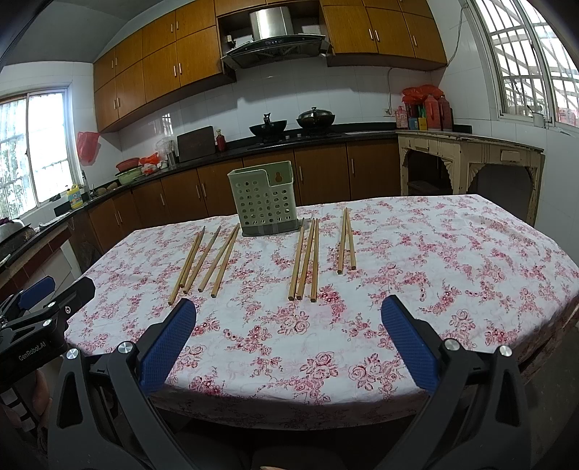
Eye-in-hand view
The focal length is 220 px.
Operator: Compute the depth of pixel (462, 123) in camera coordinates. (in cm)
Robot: 137.1 cm
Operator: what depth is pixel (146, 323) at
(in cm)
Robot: 27.0 cm
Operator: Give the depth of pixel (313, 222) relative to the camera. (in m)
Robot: 0.510 m
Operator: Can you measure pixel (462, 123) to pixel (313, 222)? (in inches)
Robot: 78.8 in
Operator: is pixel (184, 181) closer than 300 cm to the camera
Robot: yes
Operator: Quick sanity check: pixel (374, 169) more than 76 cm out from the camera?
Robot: yes
